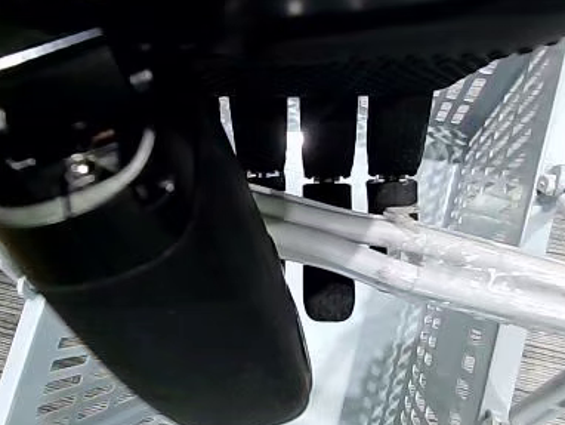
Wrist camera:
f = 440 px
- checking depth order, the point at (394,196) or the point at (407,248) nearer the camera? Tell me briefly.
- Going with the point at (407,248).
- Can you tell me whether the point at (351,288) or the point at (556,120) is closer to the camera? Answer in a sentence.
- That's the point at (351,288).
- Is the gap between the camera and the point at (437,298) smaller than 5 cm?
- no
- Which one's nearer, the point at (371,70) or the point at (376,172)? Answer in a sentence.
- The point at (371,70) is nearer the lens.
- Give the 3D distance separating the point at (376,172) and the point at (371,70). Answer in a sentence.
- I'd say 6.9 cm.
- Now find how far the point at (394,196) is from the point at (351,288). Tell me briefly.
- Best guess: 3.1 cm.
